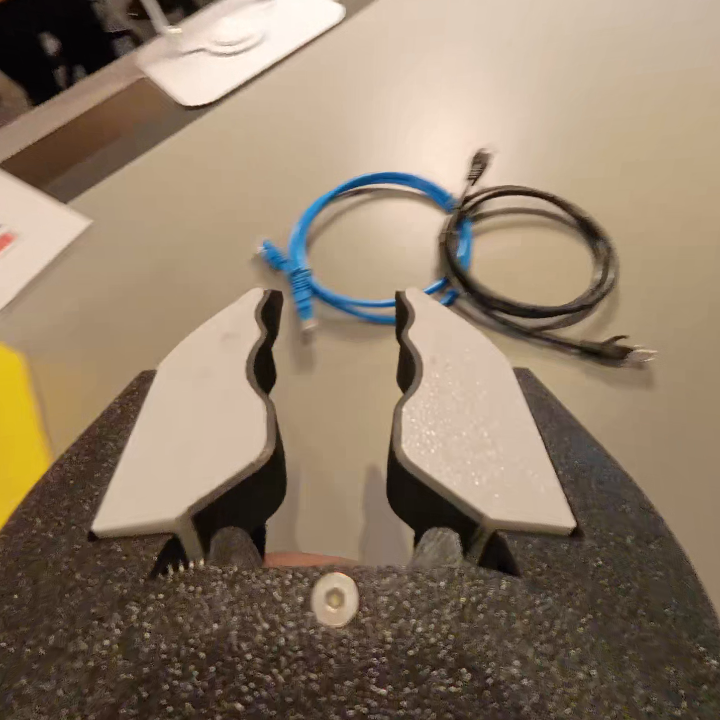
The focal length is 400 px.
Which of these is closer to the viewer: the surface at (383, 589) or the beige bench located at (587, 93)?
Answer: The surface at (383, 589).
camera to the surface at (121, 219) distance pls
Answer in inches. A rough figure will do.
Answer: 14 inches.
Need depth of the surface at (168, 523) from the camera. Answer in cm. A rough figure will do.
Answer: 6 centimetres.
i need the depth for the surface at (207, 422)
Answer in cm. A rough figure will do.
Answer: 8 centimetres.
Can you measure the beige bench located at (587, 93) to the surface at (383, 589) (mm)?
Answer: 454 millimetres.
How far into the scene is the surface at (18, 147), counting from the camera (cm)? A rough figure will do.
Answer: 42 centimetres.
